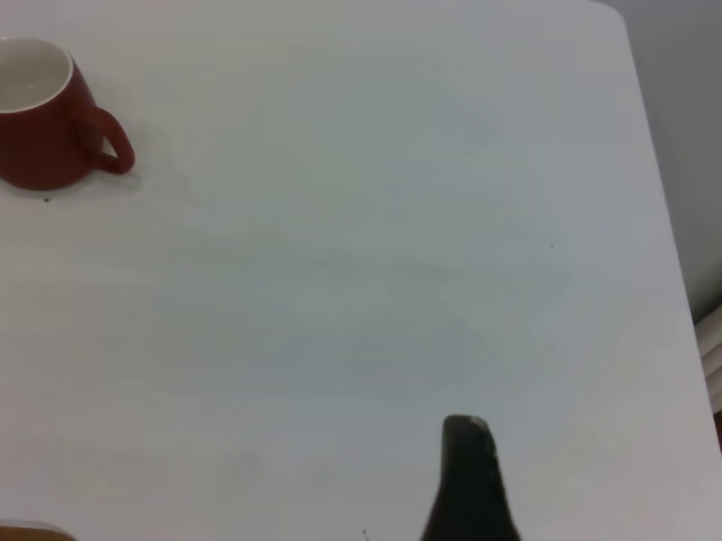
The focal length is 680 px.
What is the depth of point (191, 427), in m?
0.470
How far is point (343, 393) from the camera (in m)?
0.492
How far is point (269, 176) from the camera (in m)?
0.579
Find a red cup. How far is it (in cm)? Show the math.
Pixel: (53, 129)
Endpoints: (67, 52), (67, 185)
Span in pixels = 185 - 52 = 133 px
True span ≈ 10.3 cm
Distance from the camera = focal length · true span / span in pixels = 680 · 10.3 / 133 = 52.7 cm
